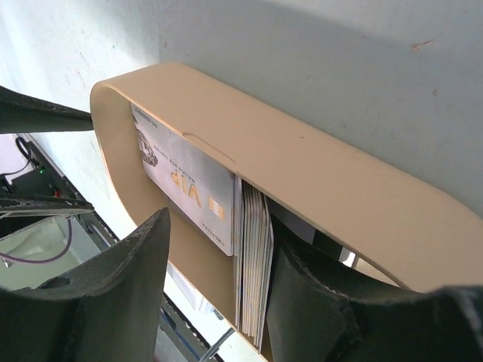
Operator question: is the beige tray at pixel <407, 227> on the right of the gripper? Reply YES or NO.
YES

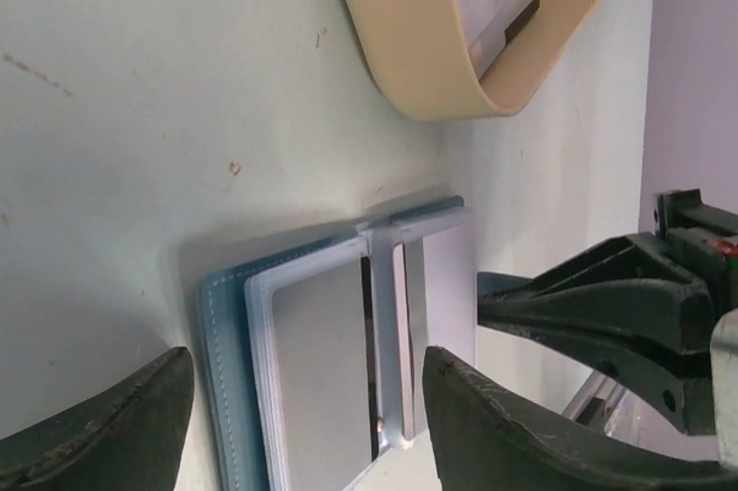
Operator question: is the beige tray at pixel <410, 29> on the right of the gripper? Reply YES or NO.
YES

